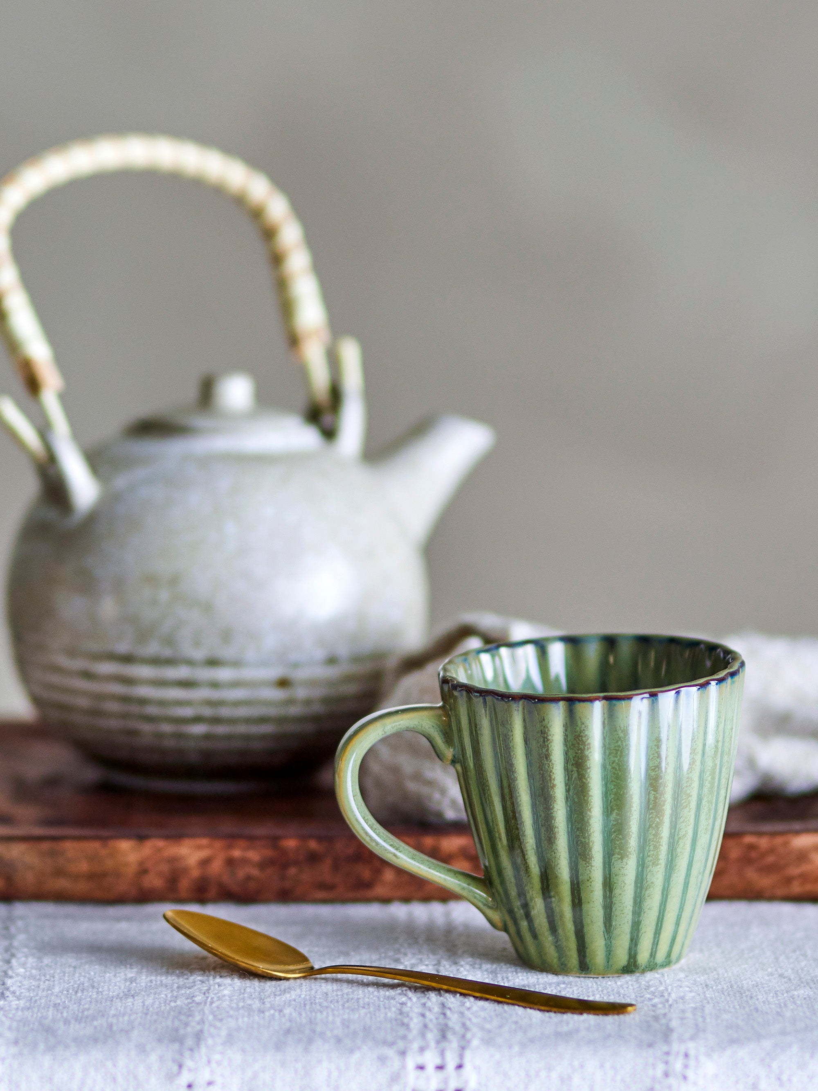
Of the pair the green ceramic mug at pixel [578, 792] and the teapot body at pixel [212, 608], the one farther out is the teapot body.
Depth-wise, of the spoon handle at pixel [481, 988] and the teapot lid, the nearer is the spoon handle.
From one end to the other, the mug rim is roughly 0.08 m.
The teapot body at pixel [212, 608] measures 0.15 m across.
A straight line from the green ceramic mug at pixel [578, 792] to the spoon handle at pixel [481, 988] would be 0.06 m long.
